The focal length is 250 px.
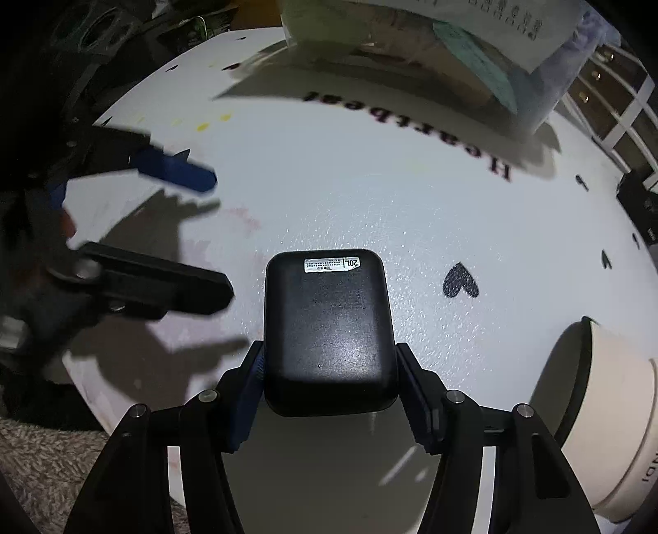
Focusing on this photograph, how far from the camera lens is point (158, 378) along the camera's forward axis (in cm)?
12.6

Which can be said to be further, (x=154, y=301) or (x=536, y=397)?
(x=536, y=397)

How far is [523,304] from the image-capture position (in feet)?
0.455

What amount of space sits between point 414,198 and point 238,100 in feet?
0.754

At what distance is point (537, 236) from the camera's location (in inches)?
6.18

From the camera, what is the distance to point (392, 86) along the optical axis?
224 millimetres

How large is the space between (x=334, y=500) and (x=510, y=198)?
0.835 ft

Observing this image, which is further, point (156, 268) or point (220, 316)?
point (220, 316)

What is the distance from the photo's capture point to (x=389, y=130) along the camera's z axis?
0.194m

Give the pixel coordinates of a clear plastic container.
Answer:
(411, 49)

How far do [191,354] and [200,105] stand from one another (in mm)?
287

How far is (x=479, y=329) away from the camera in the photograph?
5.31 inches

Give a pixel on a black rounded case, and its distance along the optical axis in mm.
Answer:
[329, 328], 109 mm

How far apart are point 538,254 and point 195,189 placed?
0.843 ft

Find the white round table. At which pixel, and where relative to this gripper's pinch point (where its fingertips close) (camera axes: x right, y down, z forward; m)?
[370, 197], offset (0.025, -0.095, 0.038)

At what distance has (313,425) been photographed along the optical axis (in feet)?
0.393

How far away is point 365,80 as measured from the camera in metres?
0.229

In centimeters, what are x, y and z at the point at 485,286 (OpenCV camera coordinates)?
(10.0, 0.3, 14.4)

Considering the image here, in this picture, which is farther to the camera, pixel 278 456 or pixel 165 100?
pixel 165 100

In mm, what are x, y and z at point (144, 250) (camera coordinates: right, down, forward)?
(-145, -25, 157)
